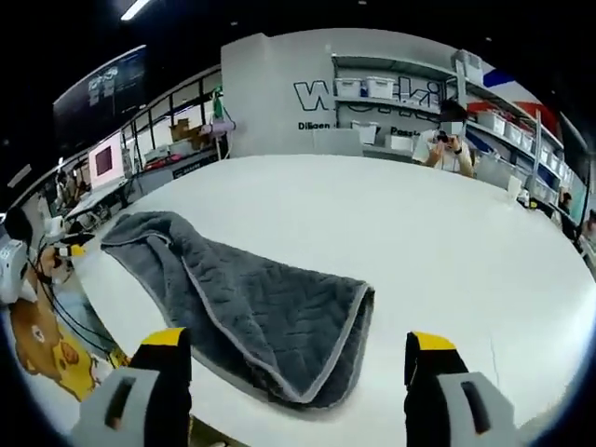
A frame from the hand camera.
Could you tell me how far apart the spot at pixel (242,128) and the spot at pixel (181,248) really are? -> 2.89 m
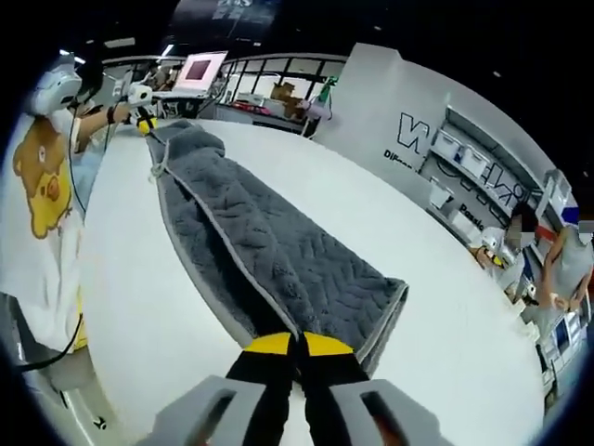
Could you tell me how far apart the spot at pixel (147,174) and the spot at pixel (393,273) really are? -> 0.44 m
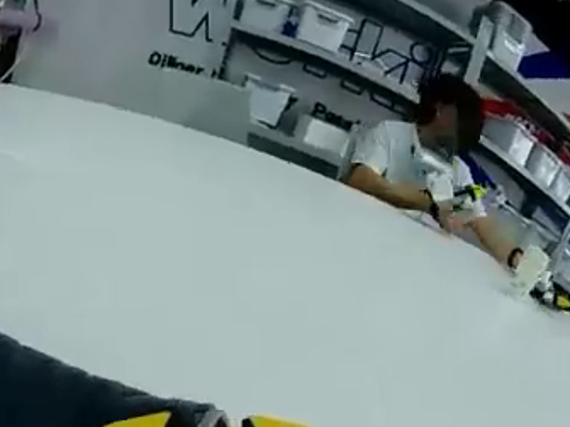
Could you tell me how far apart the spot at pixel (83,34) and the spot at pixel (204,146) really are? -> 2.21 m
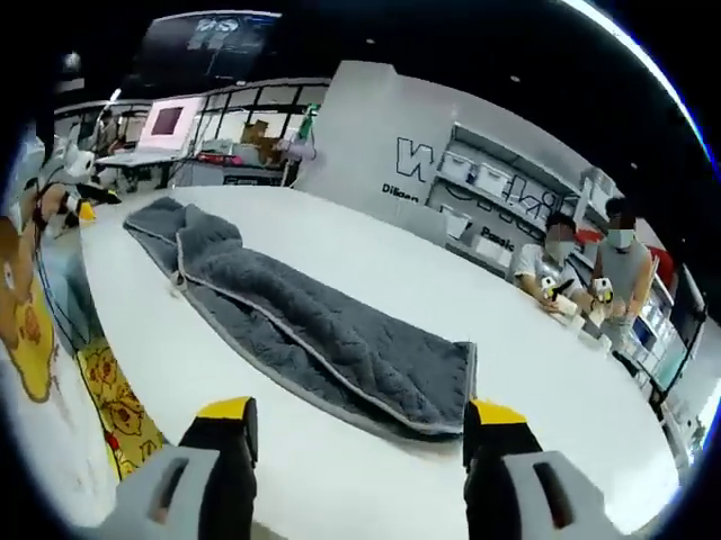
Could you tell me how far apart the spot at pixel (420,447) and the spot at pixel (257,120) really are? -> 3.33 m
